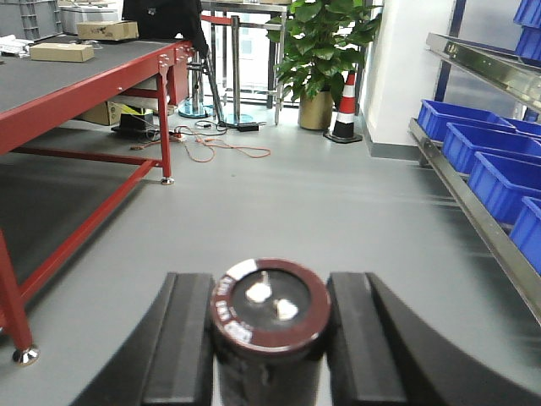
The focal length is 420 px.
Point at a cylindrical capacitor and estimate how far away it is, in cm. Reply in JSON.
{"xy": [269, 302], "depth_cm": 9.8}
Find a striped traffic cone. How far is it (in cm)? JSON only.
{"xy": [342, 134], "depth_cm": 318.5}
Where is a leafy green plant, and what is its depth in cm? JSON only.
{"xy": [325, 30], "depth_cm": 303.1}
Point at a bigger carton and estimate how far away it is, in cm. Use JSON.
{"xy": [90, 30], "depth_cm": 228.6}
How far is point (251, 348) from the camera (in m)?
0.090
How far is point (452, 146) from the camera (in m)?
2.095
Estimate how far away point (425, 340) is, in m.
0.084
